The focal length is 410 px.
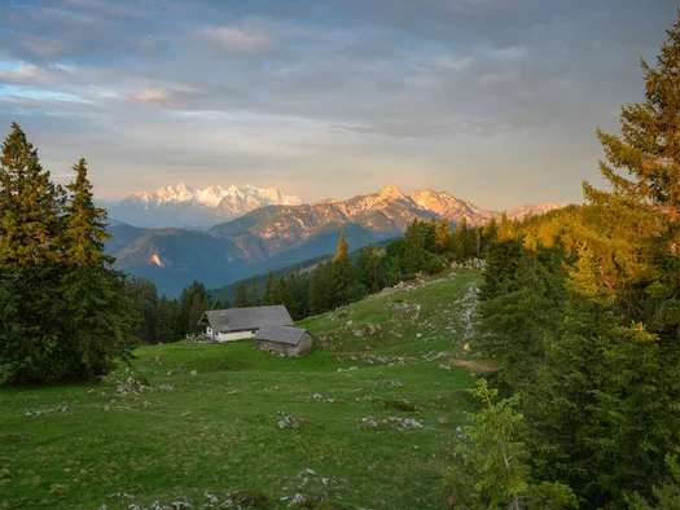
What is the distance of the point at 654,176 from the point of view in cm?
1866

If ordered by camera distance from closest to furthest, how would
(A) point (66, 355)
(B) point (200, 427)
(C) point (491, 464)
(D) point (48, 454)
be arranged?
(C) point (491, 464) → (D) point (48, 454) → (B) point (200, 427) → (A) point (66, 355)

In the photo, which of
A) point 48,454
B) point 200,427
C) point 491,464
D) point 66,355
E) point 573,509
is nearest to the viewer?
point 491,464

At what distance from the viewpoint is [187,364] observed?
5557cm

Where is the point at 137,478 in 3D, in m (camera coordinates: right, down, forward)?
(-8.04, 8.91, 16.61)

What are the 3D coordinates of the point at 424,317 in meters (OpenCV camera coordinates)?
(15.17, 11.30, 73.97)

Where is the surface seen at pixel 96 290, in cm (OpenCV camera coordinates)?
(-1803, 265, 3100)

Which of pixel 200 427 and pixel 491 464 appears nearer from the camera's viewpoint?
pixel 491 464

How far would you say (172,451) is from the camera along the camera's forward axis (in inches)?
760

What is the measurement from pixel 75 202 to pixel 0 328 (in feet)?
32.1

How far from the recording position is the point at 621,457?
43.5 feet

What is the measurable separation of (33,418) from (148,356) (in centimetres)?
3817

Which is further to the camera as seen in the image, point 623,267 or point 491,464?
point 623,267

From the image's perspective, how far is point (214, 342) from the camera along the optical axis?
79662mm

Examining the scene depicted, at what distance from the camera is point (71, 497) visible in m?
14.5

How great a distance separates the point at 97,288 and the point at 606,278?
107ft

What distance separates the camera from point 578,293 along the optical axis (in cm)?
1746

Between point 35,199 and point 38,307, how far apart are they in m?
7.77

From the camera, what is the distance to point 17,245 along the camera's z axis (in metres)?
29.2

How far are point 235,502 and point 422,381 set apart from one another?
1192 inches

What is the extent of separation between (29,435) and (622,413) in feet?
78.2

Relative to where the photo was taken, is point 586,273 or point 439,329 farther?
point 439,329

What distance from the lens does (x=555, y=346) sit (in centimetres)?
1608
